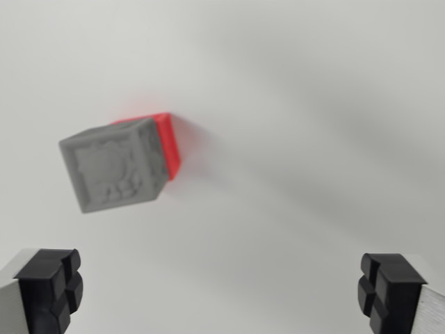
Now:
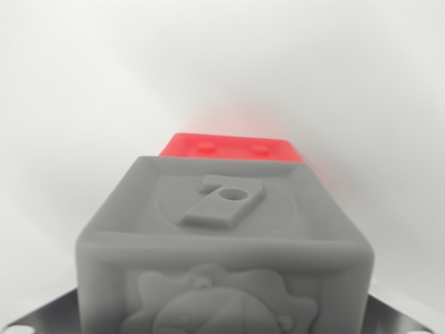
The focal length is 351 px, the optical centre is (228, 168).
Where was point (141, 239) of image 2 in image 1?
[80, 143]
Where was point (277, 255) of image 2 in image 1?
[118, 138]
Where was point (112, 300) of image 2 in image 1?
[78, 164]
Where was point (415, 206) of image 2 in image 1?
[241, 129]
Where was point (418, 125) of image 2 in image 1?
[226, 89]
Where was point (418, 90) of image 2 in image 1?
[220, 73]
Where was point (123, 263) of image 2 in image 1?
[77, 151]
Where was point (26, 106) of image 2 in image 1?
[43, 127]
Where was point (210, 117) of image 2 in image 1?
[128, 111]
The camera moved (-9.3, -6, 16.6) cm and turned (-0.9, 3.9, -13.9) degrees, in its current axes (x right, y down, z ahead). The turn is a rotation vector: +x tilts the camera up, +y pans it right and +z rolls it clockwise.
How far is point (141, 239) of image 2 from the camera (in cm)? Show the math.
In image 1: (80, 143)
Lens distortion: small
Corrected for the turn = (80, 143) rotated by (0.9, -3.9, 13.9) degrees = (62, 98)
Shift in y = 98 - 239 = -141 px
Pixels from centre = 98 - 168 = -70 px
Depth = (focal length * move down - pixels from centre * move ahead) / shift = (351 * (-6) - (-70) * 16.6) / (-141) = (-2106 - (-1162)) / (-141) = -944 / (-141) = 6.7 cm
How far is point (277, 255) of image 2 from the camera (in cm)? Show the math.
In image 1: (118, 138)
Lens distortion: small
Corrected for the turn = (118, 138) rotated by (0.9, -3.9, 13.9) degrees = (103, 103)
Shift in x = 103 - 277 = -174 px
Pixels from centre = 103 - 228 = -125 px
Depth = (focal length * move right - pixels from centre * move ahead) / shift = (351 * (-9.3) - (-125) * 16.6) / (-174) = (-3264.3 - (-2075)) / (-174) = -1189.3 / (-174) = 6.8 cm
